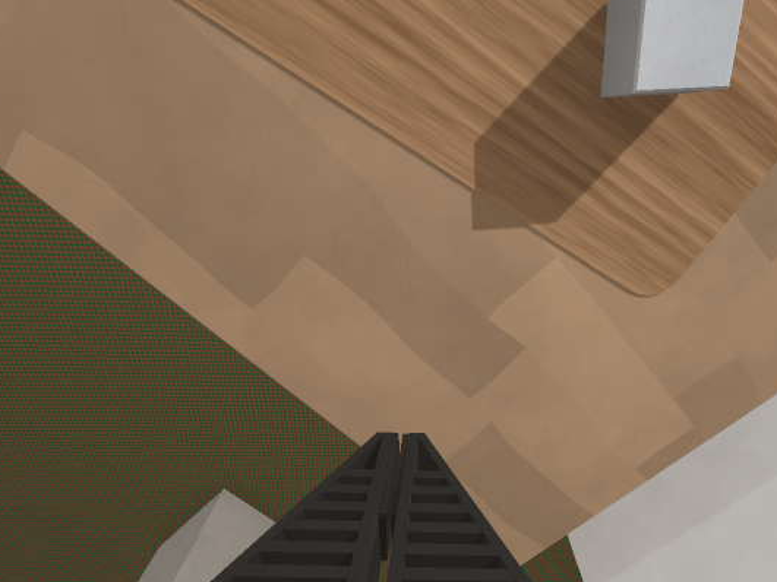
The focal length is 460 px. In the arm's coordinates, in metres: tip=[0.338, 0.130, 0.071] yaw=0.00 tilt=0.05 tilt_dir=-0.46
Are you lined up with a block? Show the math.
Block: at (672, 34)
Spot straight below the gripper: (414, 281)
Offset right in the picture: about 0.090 m
Offset up in the picture: about 0.101 m
Picture right, in the arm's axes = (cos(yaw), sin(yaw)) = (cos(0.00), sin(0.00)) = (1.000, 0.000)
Picture up, in the arm's axes = (-sin(yaw), cos(yaw)) = (0.000, 1.000)
Move = offset right * picture right + offset up * picture up = 0.090 * (1.000, 0.000) + 0.101 * (0.000, 1.000) = (0.090, 0.101) m
Goal = tip + move = (0.338, 0.130) + (0.090, 0.101) = (0.428, 0.231) m
Length of the move = sqrt(0.090^2 + 0.101^2) = 0.135 m
Lined up (within 0.02 m)? 0.135 >= 0.02, so no
